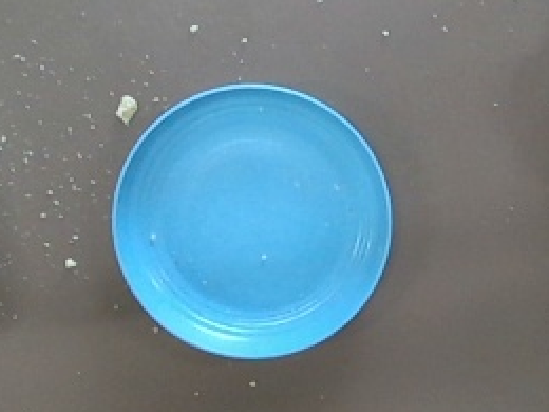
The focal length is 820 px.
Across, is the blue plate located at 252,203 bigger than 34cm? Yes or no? no
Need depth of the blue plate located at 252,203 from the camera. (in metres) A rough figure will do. 0.60m from the camera.
